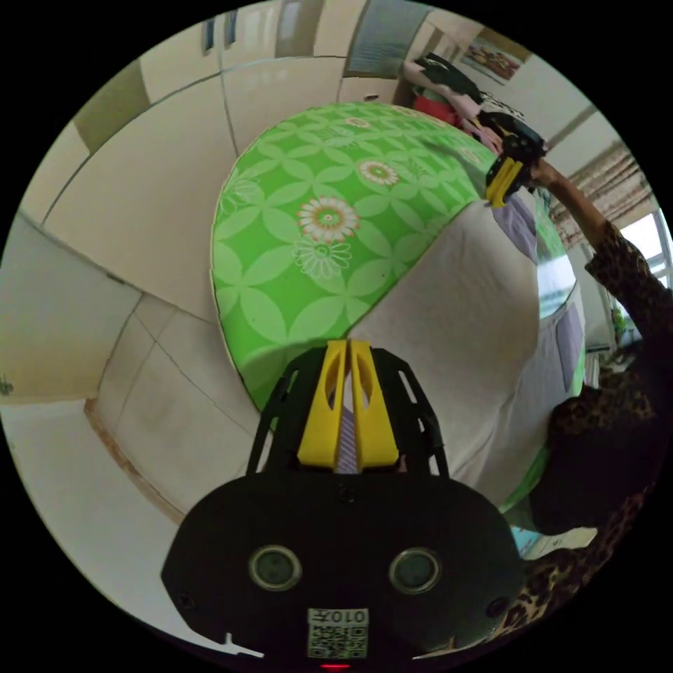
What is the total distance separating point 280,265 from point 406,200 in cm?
19.6

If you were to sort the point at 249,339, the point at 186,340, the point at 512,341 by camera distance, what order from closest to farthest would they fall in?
the point at 249,339 → the point at 512,341 → the point at 186,340

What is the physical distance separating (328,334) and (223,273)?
0.388ft

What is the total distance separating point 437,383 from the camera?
7.43 inches

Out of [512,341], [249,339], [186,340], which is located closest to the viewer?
[249,339]

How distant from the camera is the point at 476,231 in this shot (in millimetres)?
238

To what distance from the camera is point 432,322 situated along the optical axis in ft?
0.64

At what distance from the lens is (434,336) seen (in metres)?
0.20

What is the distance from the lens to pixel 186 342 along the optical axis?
2.947 feet

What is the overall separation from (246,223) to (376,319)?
0.559 feet

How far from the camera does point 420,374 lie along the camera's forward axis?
18.6 centimetres

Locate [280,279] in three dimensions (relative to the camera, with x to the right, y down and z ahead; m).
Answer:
(-0.054, -0.059, 0.173)

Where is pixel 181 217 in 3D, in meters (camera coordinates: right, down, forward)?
(-0.420, -0.334, 0.359)

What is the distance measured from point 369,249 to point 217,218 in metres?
0.17

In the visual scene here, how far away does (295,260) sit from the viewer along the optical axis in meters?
0.18

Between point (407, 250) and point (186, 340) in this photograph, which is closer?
point (407, 250)

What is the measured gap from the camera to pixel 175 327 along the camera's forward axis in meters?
0.89

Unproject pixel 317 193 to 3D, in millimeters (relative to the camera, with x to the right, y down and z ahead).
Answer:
(-25, -178, 194)

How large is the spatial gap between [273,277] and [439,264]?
190 millimetres

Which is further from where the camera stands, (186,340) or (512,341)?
(186,340)

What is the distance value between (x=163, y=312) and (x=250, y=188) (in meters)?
1.17

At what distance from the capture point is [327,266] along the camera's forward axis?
18.4 centimetres
